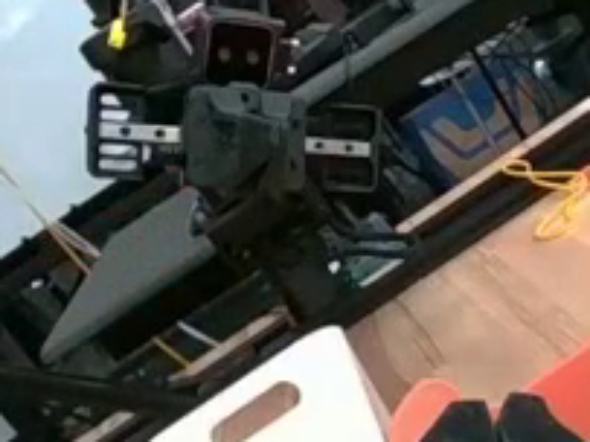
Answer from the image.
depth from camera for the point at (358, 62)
1097 mm
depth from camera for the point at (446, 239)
776 mm
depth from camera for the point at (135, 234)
1576 mm
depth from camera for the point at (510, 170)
827 mm
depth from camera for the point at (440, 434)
93 mm
